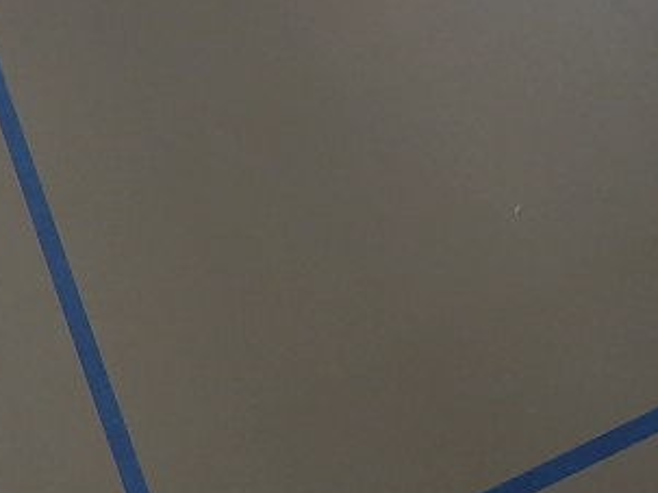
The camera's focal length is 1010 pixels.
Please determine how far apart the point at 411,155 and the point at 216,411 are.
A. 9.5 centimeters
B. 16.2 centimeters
B.
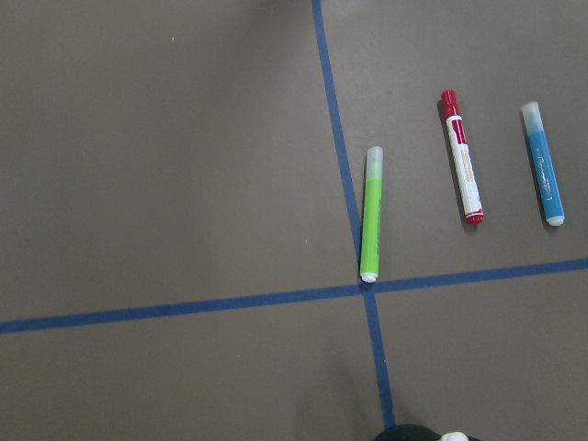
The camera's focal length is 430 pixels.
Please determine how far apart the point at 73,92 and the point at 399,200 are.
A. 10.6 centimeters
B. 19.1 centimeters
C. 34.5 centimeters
C.
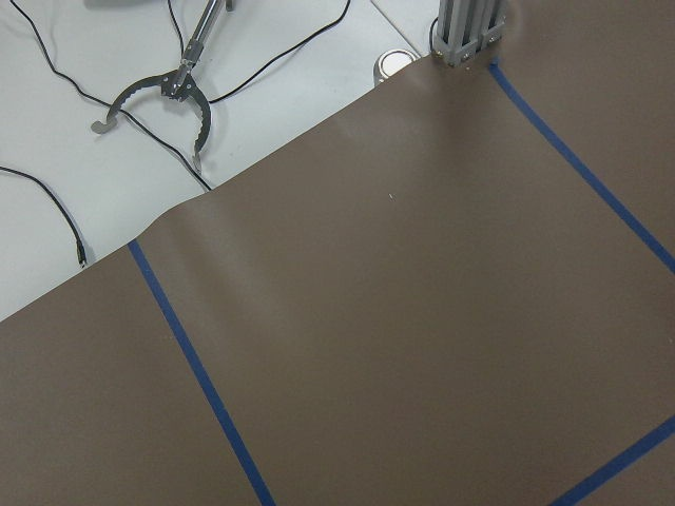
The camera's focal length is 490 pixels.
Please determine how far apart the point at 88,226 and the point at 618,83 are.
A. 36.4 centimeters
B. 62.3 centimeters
B.
